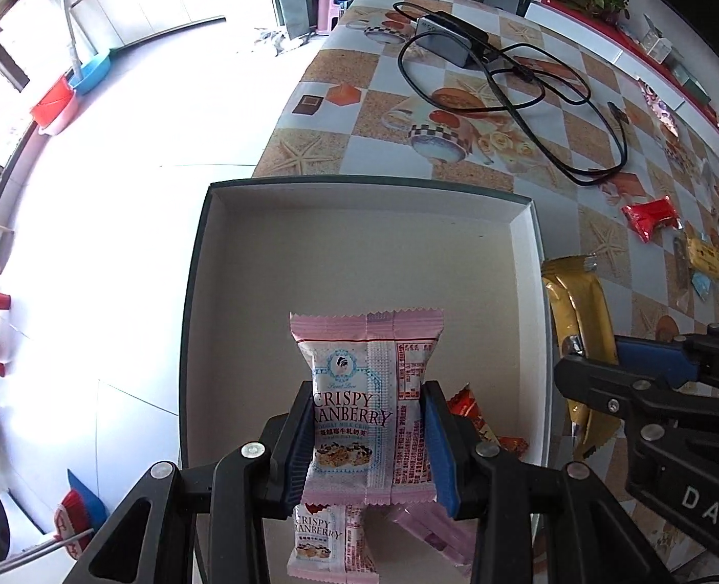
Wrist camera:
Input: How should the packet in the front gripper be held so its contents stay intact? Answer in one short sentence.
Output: Grip it gently by its sides so the snack inside isn't crushed.
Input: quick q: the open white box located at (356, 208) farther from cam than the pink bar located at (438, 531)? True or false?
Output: True
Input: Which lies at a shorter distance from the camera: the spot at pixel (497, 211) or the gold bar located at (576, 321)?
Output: The gold bar located at (576, 321)
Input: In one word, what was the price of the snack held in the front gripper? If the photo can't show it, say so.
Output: Unknown
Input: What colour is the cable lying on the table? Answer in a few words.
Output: It is black.
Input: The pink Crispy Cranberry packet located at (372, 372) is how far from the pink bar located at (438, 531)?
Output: 5 in
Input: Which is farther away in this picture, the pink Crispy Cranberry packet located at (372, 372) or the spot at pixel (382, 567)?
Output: The spot at pixel (382, 567)
